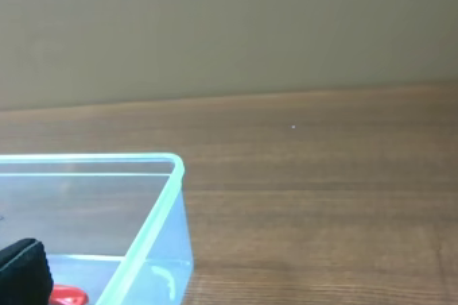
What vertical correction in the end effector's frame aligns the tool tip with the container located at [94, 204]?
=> 0.150 m down
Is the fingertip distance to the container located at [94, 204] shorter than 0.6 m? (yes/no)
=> Yes
